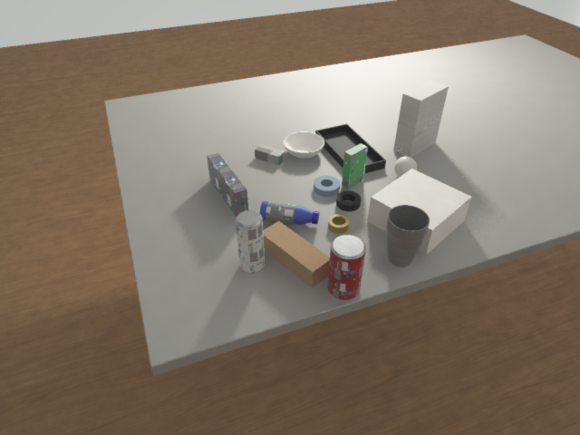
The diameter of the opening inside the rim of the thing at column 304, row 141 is 0.112 m.
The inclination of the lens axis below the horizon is 40°.
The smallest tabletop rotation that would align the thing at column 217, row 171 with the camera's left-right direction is 62°.
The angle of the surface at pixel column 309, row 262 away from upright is 89°.
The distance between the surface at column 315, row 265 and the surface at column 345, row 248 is 0.095 m.
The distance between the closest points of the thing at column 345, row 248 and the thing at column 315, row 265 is 0.011 m.
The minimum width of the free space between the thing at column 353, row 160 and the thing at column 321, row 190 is 0.008 m.
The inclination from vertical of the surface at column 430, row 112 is 0°.
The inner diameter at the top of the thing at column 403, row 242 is 0.080 m.
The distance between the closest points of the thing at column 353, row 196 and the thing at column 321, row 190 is 0.017 m.
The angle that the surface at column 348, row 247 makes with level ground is 0°.
